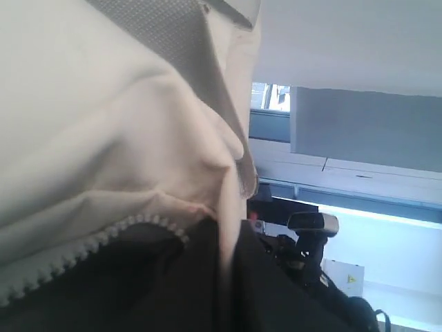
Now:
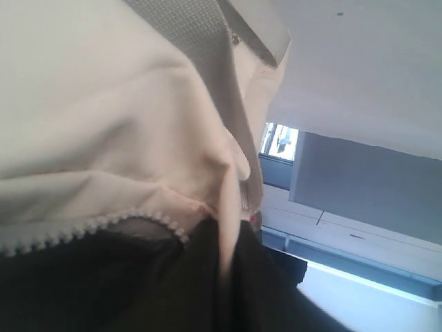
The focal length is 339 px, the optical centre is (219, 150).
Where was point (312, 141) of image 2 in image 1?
[304, 94]
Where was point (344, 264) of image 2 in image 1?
[355, 203]
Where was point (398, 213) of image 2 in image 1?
[401, 149]
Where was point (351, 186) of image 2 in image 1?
[351, 130]
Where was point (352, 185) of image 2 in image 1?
[352, 129]
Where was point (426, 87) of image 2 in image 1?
[410, 24]
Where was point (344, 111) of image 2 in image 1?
[329, 61]
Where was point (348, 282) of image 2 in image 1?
[360, 219]
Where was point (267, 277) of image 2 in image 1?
on the gripper
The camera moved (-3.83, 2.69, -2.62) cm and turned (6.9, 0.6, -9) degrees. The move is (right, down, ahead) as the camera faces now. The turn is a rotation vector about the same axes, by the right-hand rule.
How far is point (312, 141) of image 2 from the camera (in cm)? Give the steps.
Same point in image 1: (304, 94)
Lens distortion: small
With the camera's turn undone = (304, 94) rotated by (-6.9, -0.6, 9) degrees = (304, 149)
Parallax in x = 304 - 312 = -8 px, too small to triangulate
Depth by eye: about 160.3 cm
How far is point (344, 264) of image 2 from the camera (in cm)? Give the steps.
Same point in image 1: (355, 203)
Lens distortion: small
With the camera's turn undone = (355, 203) rotated by (-6.9, -0.6, 9) degrees = (342, 267)
Parallax in y = 267 - 264 = 3 px, too small to triangulate
Depth by eye: about 384.9 cm
